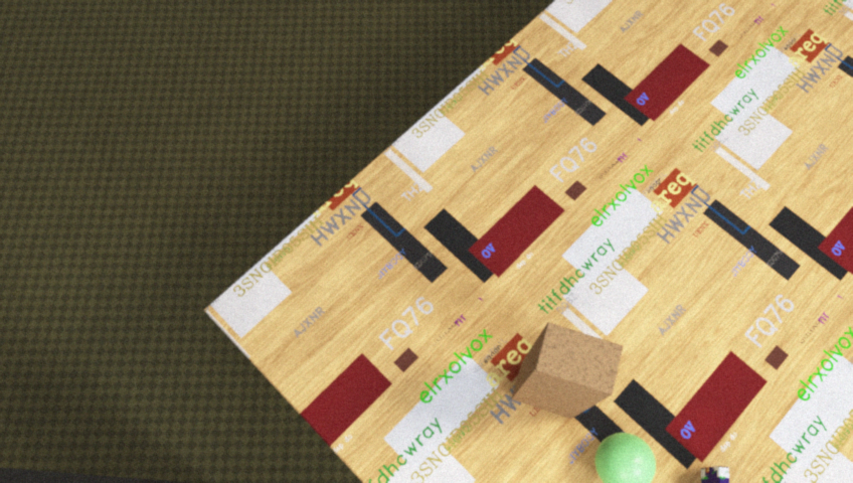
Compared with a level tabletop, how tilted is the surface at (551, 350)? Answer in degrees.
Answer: 0
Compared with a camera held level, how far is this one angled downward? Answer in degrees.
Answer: 69
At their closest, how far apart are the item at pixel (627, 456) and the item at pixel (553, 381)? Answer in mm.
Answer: 40
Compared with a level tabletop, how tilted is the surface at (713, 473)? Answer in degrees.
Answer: 90
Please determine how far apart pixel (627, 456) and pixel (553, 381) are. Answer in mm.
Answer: 159
